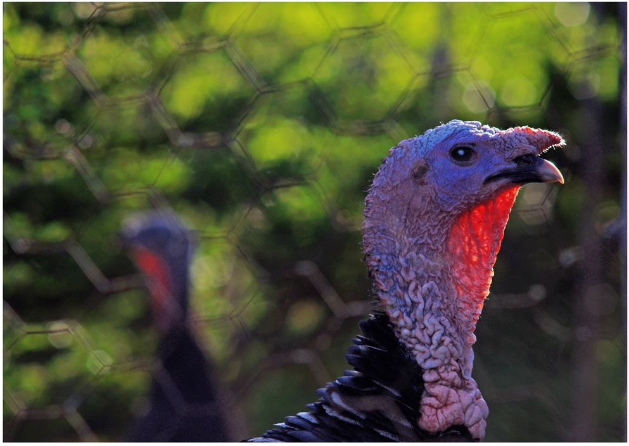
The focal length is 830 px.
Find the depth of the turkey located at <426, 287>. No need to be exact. Looks like 49 centimeters.
